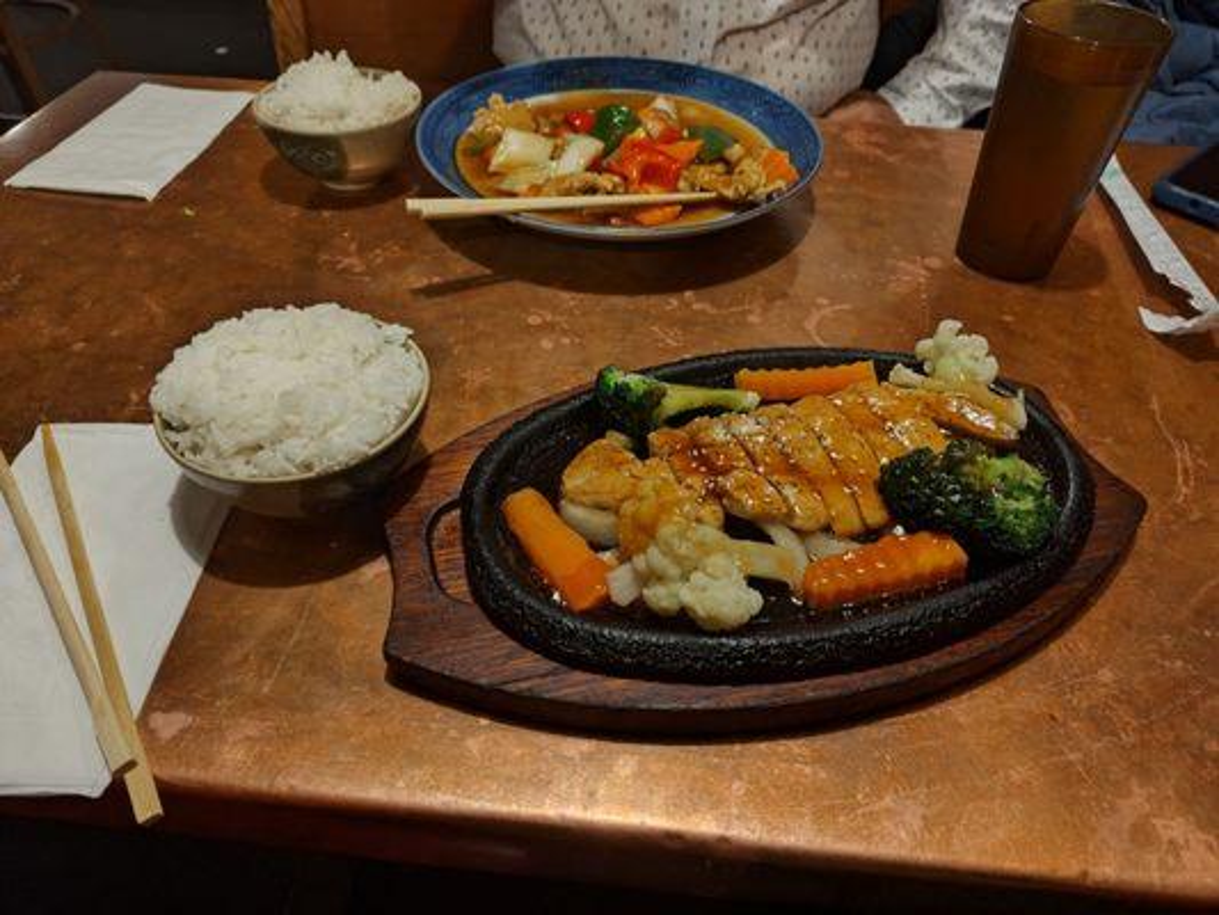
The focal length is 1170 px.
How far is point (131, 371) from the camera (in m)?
0.605
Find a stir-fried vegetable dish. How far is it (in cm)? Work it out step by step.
Position in the image: (792, 486)
Edges: (513, 527), (1034, 467)
Apparent size = sqrt((1034 - 513)**2 + (527 - 467)**2) = 524 px
Physical size ~ 21.9 cm
Distance from the camera = focal length * physical size / apparent size = 1170 * 21.9 / 524 = 48.9 cm
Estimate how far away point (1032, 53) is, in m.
0.607
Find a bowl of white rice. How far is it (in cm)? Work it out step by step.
Position in the image: (293, 408)
Edges: (154, 424), (428, 390)
Apparent size = sqrt((428 - 154)**2 + (424 - 390)**2) = 276 px
Physical size ~ 11.2 cm
Distance from the camera = focal length * physical size / apparent size = 1170 * 11.2 / 276 = 47.5 cm
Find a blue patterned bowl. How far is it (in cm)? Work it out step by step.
Position in the image: (620, 76)
Edges: (419, 122), (817, 136)
Apparent size = sqrt((817 - 419)**2 + (136 - 122)**2) = 398 px
Physical size ~ 27.0 cm
Distance from the camera = focal length * physical size / apparent size = 1170 * 27.0 / 398 = 79.4 cm
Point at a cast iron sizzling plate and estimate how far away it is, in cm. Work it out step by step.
Position in the image: (778, 618)
Edges: (467, 554), (1066, 563)
Apparent size = sqrt((1066 - 467)**2 + (563 - 554)**2) = 599 px
Physical size ~ 23.4 cm
Distance from the camera = focal length * physical size / apparent size = 1170 * 23.4 / 599 = 45.7 cm
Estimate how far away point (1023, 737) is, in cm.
45.1
